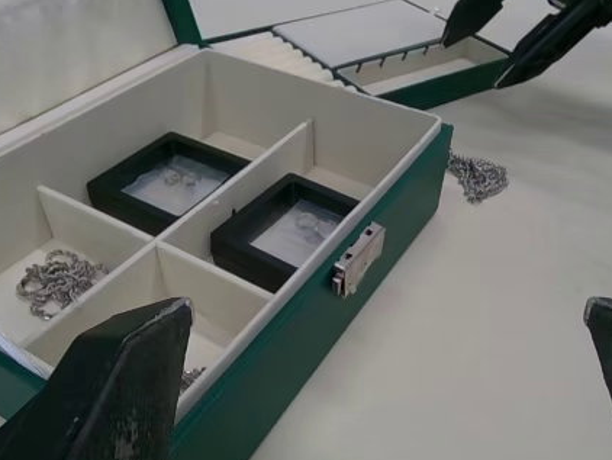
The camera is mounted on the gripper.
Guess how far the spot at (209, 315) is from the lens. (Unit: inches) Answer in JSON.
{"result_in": 10.0}
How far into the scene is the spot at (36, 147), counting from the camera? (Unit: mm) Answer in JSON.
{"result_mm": 274}
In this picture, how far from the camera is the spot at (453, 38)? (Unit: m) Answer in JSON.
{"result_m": 0.434}
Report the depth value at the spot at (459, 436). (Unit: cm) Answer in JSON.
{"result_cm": 22.2}
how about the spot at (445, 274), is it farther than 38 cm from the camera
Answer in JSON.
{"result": false}
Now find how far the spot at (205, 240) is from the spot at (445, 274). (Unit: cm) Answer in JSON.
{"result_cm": 12.4}
